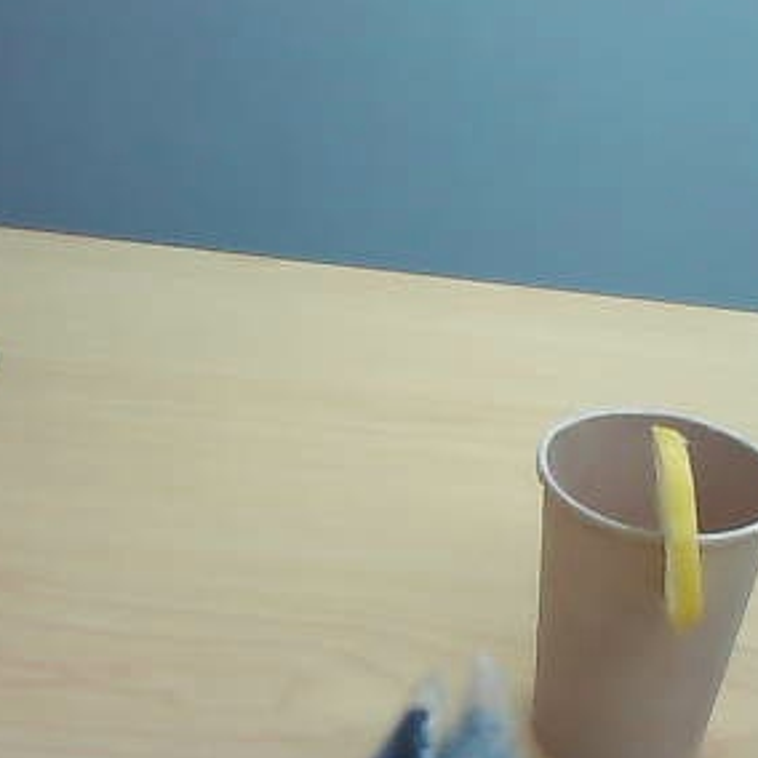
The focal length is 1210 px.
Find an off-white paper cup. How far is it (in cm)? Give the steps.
Pixel: (657, 607)
Edges: (540, 562), (738, 635)
Size in the image = sqrt((738 - 540)**2 + (635 - 562)**2) = 211 px
Real size ~ 6.4 cm
Distance from the camera = focal length * real size / size in the image = 1210 * 6.4 / 211 = 36.7 cm
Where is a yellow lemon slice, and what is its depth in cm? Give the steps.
Pixel: (676, 521)
Edges: (671, 427), (687, 629)
Size in the image = sqrt((687 - 671)**2 + (629 - 427)**2) = 203 px
Real size ~ 5.2 cm
Distance from the camera = focal length * real size / size in the image = 1210 * 5.2 / 203 = 31.0 cm
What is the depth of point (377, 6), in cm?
69.7
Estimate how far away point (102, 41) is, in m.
0.700
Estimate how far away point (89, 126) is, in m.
0.715
